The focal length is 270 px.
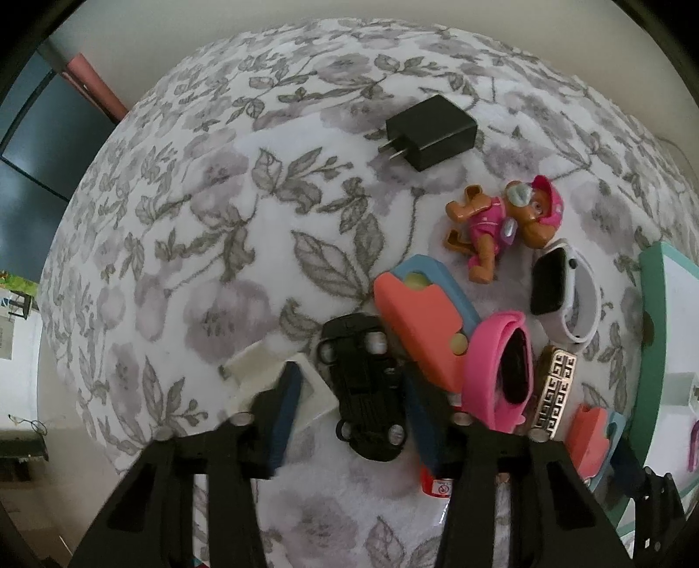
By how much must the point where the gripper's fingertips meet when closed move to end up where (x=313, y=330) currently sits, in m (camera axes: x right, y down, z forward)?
(-0.020, -0.018, 0.021)

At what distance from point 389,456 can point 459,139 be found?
0.192 meters

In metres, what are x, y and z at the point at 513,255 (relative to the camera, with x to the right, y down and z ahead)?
(0.101, -0.027, 0.140)

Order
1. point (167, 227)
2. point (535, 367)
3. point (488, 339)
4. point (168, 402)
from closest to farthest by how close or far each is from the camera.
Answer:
point (488, 339) → point (535, 367) → point (168, 402) → point (167, 227)

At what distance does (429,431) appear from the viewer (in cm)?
7.6

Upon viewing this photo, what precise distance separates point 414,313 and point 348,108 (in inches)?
6.37

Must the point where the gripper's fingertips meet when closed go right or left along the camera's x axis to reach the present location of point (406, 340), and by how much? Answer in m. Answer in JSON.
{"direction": "right", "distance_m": 0.028}

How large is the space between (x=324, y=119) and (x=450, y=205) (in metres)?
0.121

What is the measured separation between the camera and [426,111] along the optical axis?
0.143 metres

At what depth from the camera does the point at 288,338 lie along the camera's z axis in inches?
6.00

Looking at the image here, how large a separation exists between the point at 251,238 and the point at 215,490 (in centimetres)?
15.6

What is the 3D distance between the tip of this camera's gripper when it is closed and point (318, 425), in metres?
0.040

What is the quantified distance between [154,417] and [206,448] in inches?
6.08

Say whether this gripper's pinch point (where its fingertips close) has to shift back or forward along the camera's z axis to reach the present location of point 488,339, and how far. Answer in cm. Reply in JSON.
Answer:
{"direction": "back", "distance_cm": 2.8}

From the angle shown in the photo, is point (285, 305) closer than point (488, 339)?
No

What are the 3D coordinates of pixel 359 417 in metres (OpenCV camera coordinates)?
(0.005, 0.054, 0.117)

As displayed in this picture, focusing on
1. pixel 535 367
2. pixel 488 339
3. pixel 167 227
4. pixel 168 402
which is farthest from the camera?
pixel 167 227

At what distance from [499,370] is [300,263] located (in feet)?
0.432

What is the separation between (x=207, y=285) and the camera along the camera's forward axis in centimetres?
17.0

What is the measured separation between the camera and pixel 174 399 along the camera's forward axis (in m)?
0.157

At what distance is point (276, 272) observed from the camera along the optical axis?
163 mm

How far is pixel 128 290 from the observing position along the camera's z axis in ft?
0.613

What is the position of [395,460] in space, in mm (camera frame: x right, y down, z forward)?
(26, 88, 128)

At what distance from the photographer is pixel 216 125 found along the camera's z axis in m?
0.217

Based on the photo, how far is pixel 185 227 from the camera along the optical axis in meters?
0.187

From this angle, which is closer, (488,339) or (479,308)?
(488,339)
